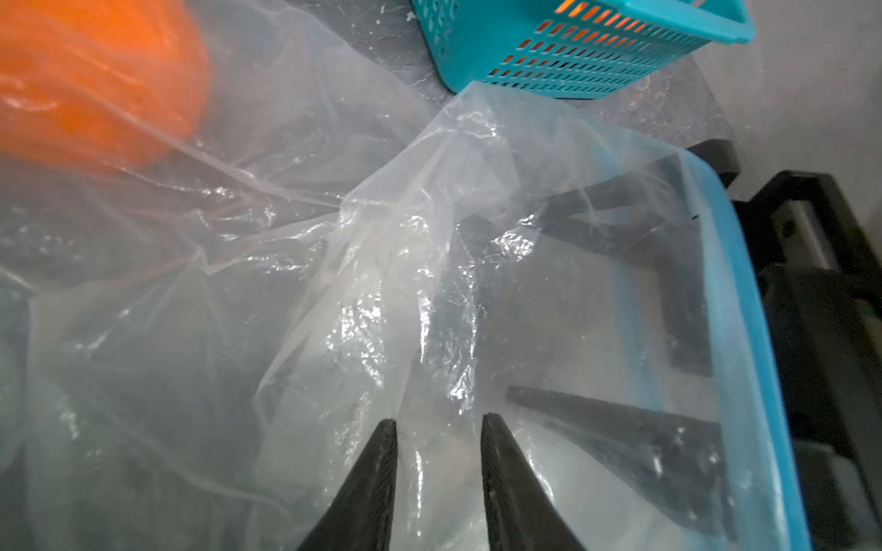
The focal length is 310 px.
Prompt: Nudging the orange located at (108, 109) so it sits nearer the image's vertical centre line means moving it which way, right or left?
Response: right

Prompt: To drag the orange located at (108, 109) away from the centre of the photo, which way should it be pulled, left or right?
Response: left

